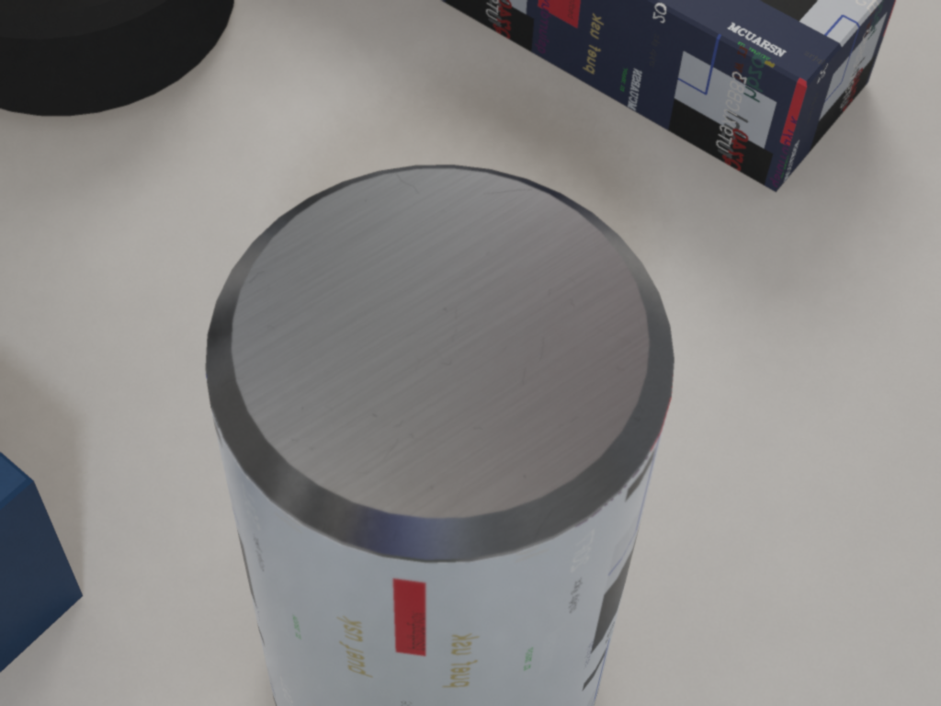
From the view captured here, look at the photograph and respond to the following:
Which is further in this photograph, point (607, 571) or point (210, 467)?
point (210, 467)

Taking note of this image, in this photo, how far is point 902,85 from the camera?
41.6cm

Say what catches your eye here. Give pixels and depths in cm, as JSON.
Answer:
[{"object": "can", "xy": [438, 438], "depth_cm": 21.7}]

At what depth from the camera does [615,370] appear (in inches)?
8.79

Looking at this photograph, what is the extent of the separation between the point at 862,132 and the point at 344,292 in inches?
8.56

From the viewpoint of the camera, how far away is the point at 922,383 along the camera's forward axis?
36.8 centimetres

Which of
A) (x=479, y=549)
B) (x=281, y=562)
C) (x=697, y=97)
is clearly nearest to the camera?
(x=479, y=549)

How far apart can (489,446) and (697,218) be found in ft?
0.617

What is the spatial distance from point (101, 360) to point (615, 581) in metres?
0.158

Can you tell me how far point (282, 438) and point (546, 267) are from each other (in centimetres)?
4.6

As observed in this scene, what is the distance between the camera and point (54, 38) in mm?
376

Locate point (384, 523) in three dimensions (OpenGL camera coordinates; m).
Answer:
(-0.011, -0.022, -0.211)

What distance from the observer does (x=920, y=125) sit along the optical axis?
409 millimetres

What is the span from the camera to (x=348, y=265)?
23.2 cm

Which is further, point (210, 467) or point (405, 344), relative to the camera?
point (210, 467)

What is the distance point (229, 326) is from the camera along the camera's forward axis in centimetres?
22.6

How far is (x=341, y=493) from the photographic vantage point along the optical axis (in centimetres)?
21.2

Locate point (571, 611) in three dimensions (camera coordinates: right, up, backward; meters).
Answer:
(0.015, -0.038, -0.242)
